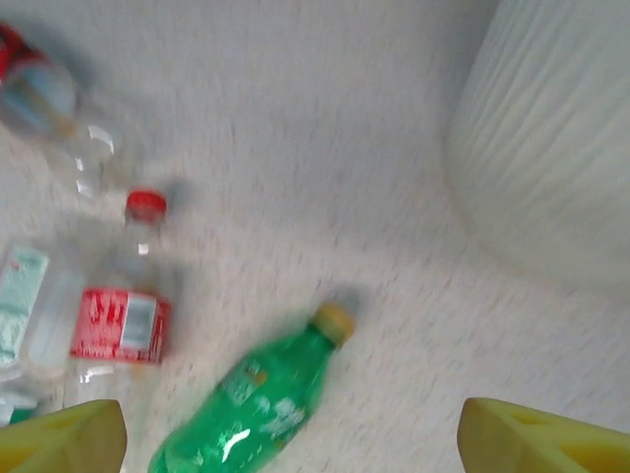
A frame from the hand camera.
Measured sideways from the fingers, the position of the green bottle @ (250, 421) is 0.9 in left.
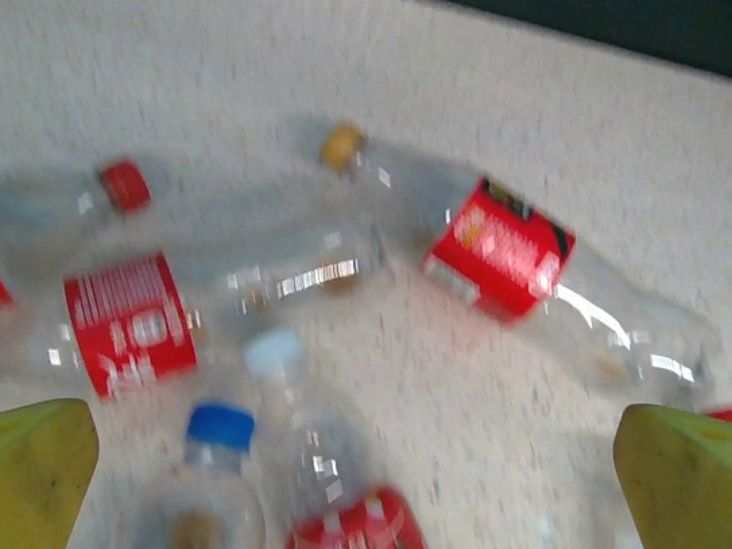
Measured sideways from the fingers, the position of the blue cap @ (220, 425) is 2.3 in left.
